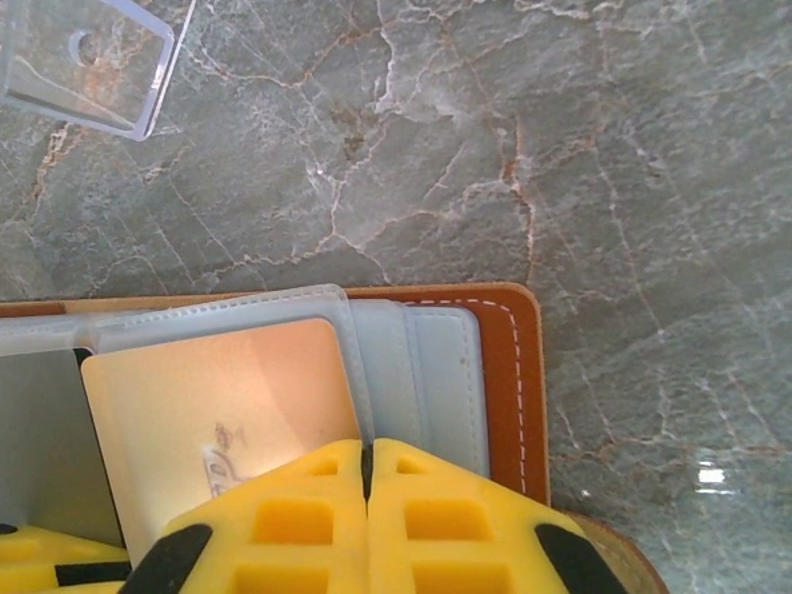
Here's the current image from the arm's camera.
### What's the left/right, up/down, in/out move that gets the jaws onto the brown stitched cover at (506, 313)? No need to be exact. Tell me briefly.
Head 1 inch right, 1 inch up and 0 inches forward.

### Determine whether the gripper is lined up with the pale tan-orange card at (200, 414) to a tolerance of 0.87 inches.
nope

### What depth does the camera see the pale tan-orange card at (200, 414) at? No need to be exact. Tell me briefly.
That's 4 inches.

